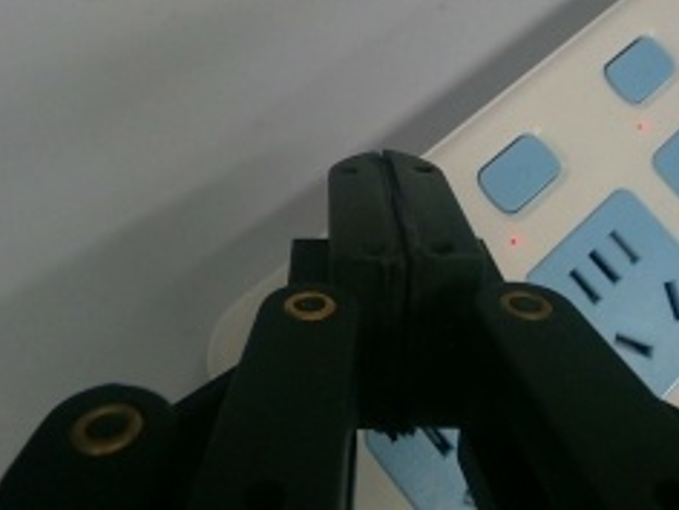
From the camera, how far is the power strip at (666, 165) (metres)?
0.140
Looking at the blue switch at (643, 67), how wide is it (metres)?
0.011
